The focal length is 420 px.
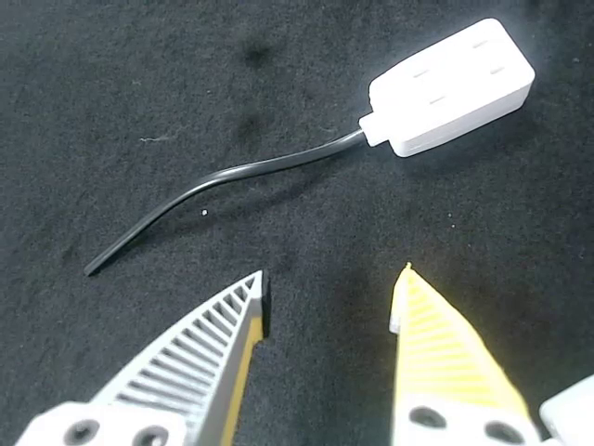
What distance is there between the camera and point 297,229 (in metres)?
0.167

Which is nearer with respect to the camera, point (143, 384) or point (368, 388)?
point (143, 384)

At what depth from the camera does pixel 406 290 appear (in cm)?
13.0

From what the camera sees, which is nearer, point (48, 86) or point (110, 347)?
point (110, 347)

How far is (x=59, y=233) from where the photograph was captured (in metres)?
0.194

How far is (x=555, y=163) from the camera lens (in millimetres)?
151

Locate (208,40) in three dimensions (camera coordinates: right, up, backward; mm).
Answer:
(-38, 85, -204)

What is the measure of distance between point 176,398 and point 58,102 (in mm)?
189

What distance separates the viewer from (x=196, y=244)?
176 millimetres

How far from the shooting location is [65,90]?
0.217 metres

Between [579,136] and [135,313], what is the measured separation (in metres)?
0.182

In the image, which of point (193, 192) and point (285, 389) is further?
point (193, 192)

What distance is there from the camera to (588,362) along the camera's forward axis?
0.132 m

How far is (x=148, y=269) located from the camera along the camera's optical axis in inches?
7.00

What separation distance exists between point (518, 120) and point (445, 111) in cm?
3.5

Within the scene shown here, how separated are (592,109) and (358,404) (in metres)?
0.135

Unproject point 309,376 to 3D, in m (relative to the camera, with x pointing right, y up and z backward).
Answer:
(0.008, -0.057, -0.151)

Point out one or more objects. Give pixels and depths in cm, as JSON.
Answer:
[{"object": "white outlet socket", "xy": [450, 85], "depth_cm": 14.6}, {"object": "black tabletop", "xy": [111, 92], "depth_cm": 20.9}]
